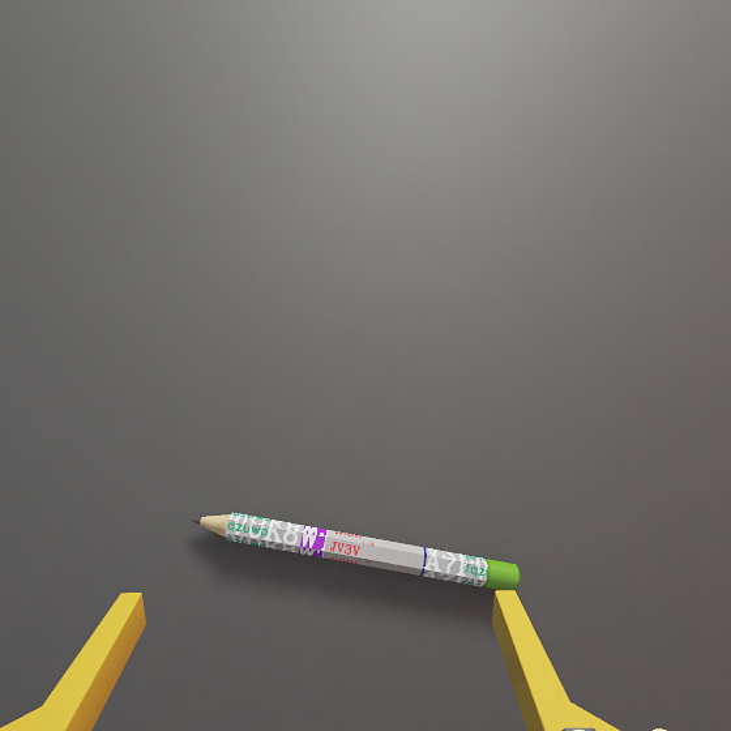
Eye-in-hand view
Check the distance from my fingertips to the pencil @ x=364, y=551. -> approx 0.070 m
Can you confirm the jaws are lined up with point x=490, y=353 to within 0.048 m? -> no
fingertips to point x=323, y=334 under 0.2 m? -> yes
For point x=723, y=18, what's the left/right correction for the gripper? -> That's 0.235 m right.
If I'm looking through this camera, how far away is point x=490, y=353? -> Around 0.245 m.
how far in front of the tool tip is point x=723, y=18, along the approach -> Approx. 0.249 m.
